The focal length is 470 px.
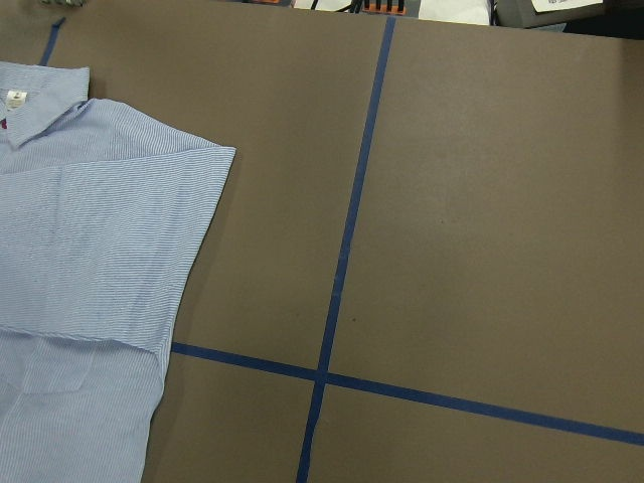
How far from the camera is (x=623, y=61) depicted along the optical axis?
486 millimetres

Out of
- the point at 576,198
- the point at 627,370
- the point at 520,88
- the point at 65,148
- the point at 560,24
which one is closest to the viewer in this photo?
the point at 627,370

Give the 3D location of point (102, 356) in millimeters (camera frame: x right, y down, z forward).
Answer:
(-214, 113, 450)

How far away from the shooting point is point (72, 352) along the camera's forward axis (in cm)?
45.4

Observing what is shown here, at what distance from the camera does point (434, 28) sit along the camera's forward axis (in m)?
0.517

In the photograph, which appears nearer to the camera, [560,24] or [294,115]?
[294,115]

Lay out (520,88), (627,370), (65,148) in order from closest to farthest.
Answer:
(627,370), (520,88), (65,148)

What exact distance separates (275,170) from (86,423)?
30.4 centimetres

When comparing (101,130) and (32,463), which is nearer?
(32,463)

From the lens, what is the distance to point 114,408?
0.436m

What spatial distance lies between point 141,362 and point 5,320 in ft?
0.494

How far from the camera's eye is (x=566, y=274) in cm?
43.6

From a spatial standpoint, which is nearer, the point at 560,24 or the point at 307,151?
the point at 307,151

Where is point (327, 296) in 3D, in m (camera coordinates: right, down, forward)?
(0.004, 0.055, 0.450)

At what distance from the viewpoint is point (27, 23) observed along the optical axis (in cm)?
57.3

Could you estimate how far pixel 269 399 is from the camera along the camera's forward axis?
0.429m

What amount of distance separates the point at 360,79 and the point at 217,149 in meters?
0.173

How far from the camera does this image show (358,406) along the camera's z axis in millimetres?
421

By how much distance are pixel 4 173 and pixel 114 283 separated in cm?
19.6

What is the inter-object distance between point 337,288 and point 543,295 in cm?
19.2

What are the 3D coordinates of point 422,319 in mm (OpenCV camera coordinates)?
(93, 75, 437)

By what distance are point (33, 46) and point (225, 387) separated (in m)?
0.473

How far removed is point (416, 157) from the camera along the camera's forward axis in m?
0.480
